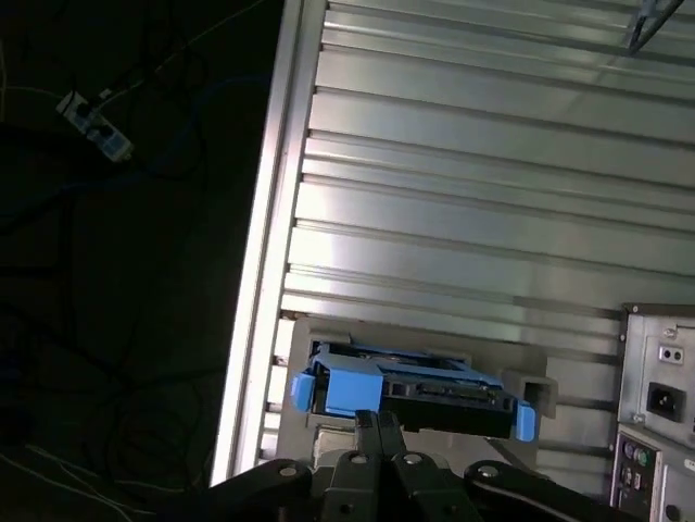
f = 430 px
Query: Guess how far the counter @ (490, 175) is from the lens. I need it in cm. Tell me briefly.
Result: Depth: 37.6 cm.
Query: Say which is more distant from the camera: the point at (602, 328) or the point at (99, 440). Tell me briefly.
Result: The point at (99, 440) is further away.
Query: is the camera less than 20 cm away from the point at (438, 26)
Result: Nope.
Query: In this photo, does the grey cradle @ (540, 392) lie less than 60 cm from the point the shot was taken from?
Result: Yep.
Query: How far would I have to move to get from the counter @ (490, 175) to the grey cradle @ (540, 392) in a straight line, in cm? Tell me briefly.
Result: approx 18.4 cm
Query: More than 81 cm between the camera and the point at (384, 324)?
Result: Nope.
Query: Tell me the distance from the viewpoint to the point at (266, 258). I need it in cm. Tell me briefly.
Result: It's roughly 37.3 cm from the lens.
